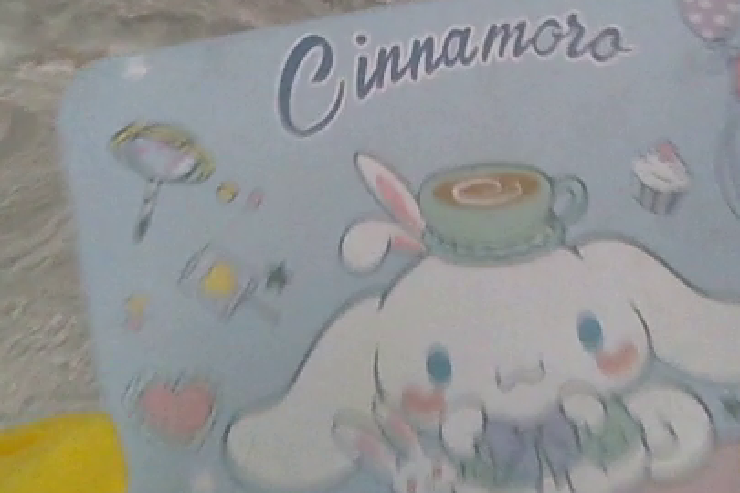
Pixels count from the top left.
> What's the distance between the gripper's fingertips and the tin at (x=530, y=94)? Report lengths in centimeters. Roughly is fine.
approx 9 cm
